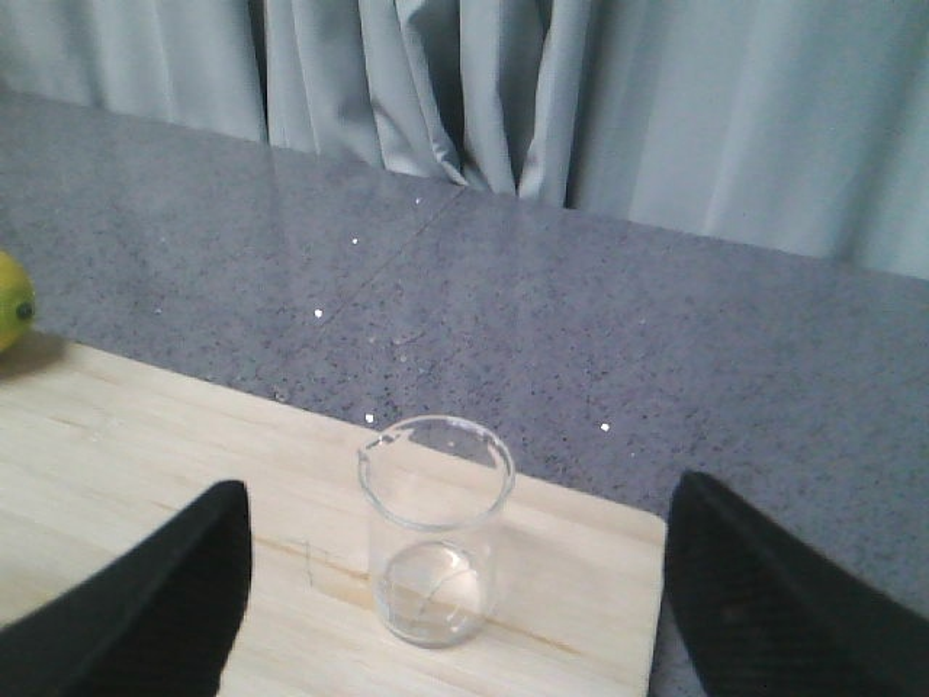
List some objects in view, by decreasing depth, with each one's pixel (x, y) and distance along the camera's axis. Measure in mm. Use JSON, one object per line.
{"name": "light blue curtain", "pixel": [800, 127], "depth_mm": 497}
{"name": "yellow green fruit", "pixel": [16, 291], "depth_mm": 327}

